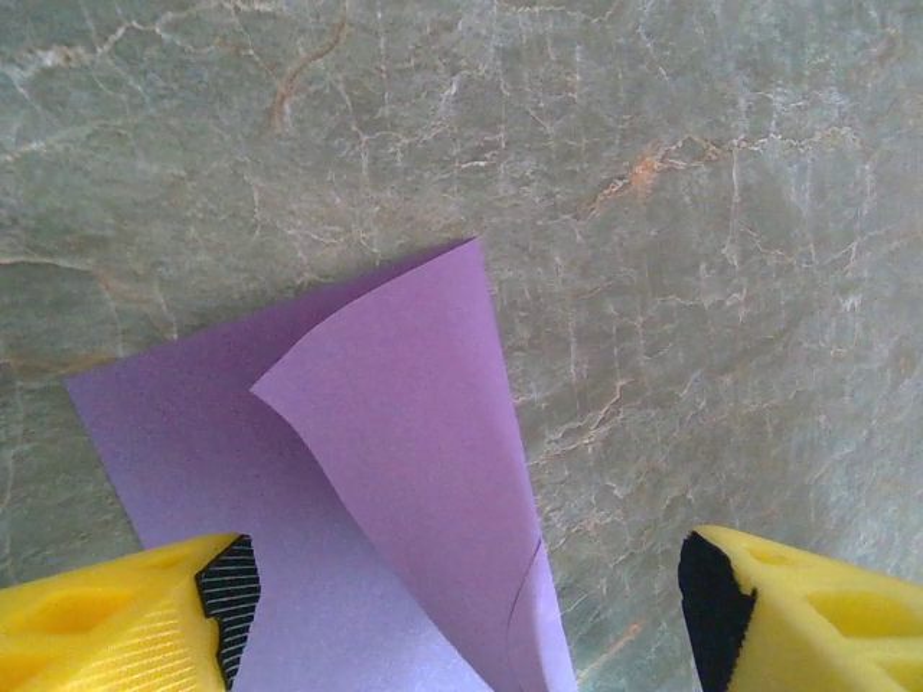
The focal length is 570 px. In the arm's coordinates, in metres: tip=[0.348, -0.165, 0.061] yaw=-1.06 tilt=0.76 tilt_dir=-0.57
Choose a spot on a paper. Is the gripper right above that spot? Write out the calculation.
Paper: at (335, 426)
Going straight down, the gripper lands at: (329, 481)
Gap right in the image ≈ 0.002 m
Gap up in the image ≈ 0.013 m
Image right, in the arm's axes = (cos(yaw), sin(yaw)) = (cos(-1.06), sin(-1.06)) = (0.489, -0.872)
Image up, in the arm's axes = (-sin(yaw), cos(yaw)) = (0.872, 0.489)
Move = gap right * image right + gap up * image up = 0.002 * (0.489, -0.872) + 0.013 * (0.872, 0.489) = (0.012, 0.005) m
Target = tip + move = (0.348, -0.165) + (0.012, 0.005) = (0.360, -0.160) m
Distance to move = sqrt(0.012^2 + 0.005^2) = 0.013 m
Lined up (within 0.02 m)? 0.013 < 0.02, so yes
